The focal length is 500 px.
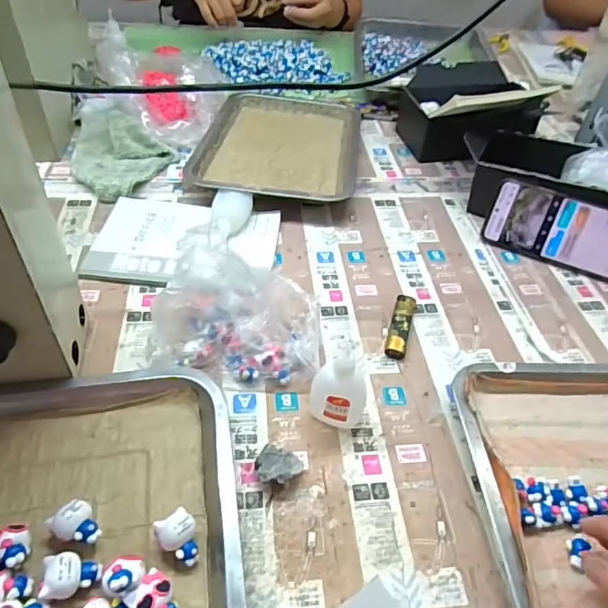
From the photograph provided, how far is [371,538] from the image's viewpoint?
1.166ft

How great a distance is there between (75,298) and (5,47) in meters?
0.312

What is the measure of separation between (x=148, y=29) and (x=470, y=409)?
0.979m

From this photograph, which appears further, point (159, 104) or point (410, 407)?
point (159, 104)

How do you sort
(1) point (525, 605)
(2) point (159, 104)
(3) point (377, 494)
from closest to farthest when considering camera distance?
1. (1) point (525, 605)
2. (3) point (377, 494)
3. (2) point (159, 104)

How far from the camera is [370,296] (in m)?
0.526

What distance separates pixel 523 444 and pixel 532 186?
308 millimetres

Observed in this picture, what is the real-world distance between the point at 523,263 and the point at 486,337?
5.40 inches

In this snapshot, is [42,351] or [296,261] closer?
[42,351]

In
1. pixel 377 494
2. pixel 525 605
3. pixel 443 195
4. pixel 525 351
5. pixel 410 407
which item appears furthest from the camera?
pixel 443 195

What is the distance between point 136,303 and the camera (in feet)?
1.627

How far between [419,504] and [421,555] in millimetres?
36

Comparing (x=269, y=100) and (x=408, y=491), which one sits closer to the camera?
(x=408, y=491)

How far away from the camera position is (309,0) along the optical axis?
0.901 meters

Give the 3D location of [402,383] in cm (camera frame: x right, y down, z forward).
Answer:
(8.9, 7.2, 45.2)

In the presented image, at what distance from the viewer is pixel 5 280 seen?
0.330 metres

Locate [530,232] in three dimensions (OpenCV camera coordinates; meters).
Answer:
(0.262, -0.083, 0.580)

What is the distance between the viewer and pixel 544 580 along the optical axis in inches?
13.50

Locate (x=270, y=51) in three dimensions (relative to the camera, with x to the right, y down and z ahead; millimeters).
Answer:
(-59, -444, 881)

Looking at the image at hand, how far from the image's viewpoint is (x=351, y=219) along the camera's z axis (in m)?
0.617

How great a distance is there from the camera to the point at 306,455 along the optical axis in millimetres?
394

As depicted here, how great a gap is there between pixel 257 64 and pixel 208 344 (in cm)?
60.4

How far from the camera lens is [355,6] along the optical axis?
3.689 ft
